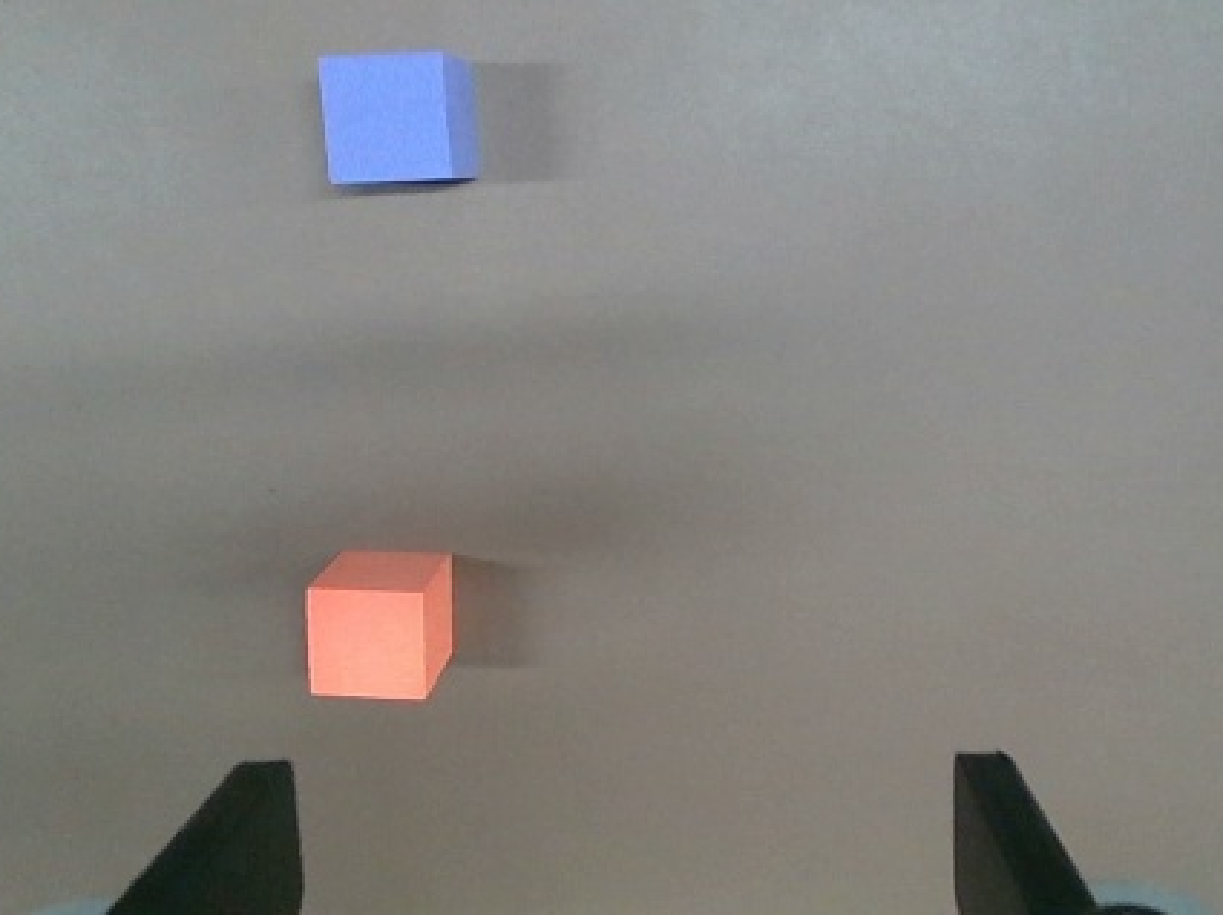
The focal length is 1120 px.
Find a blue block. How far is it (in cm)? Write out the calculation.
Location: (395, 107)
Opposite edges: (328, 121), (474, 114)
Size in pixels = √((474 - 328)² + (121 - 114)²) = 146 px
Real size ≈ 7.1 cm
Depth = focal length × real size / size in pixels = 1120 × 7.1 / 146 = 54.5 cm
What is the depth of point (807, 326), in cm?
60.3
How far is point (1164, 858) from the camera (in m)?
0.66
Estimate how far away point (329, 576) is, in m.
0.59
